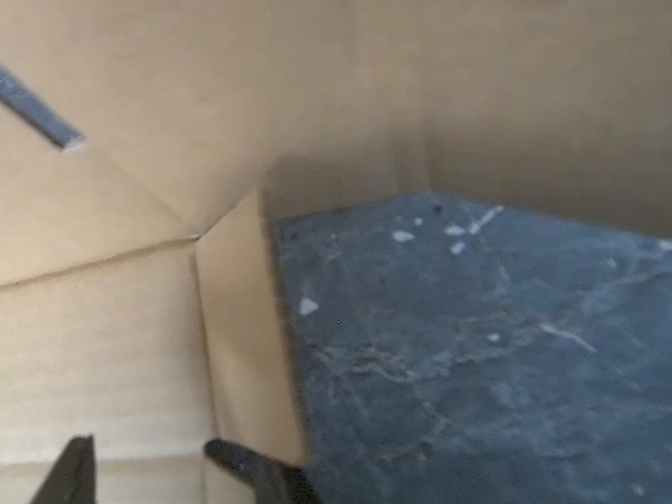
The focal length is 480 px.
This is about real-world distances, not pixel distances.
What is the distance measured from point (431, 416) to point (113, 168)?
3.29 inches

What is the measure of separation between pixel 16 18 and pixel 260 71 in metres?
0.035

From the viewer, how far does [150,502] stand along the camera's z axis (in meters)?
0.124

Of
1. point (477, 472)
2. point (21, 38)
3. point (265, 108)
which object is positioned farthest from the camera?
point (477, 472)

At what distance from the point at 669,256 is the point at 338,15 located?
0.082 metres

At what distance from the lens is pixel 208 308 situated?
12.1 cm

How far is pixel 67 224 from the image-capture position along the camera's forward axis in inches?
4.06

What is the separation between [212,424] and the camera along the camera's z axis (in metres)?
0.121

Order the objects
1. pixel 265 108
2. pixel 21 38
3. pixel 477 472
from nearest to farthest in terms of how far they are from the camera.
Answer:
pixel 21 38 < pixel 265 108 < pixel 477 472

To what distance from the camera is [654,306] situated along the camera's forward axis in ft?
0.372

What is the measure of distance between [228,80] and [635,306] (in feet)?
0.287

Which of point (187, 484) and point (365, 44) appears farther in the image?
point (187, 484)

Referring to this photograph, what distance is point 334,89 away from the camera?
0.249ft

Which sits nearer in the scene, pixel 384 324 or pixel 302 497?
pixel 302 497

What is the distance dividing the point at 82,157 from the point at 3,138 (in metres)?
0.015

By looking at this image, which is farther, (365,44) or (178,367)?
(178,367)

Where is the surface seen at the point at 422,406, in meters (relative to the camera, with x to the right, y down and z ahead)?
(0.016, 0.030, 0.119)

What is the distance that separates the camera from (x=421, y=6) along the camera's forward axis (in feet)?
0.205

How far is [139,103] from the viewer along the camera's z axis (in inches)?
2.71

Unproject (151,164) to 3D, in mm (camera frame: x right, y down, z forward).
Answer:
(-35, -16, 86)

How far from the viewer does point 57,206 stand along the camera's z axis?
94mm

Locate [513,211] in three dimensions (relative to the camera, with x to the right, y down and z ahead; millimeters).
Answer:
(34, -9, 117)

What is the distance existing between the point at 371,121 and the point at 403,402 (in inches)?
2.40
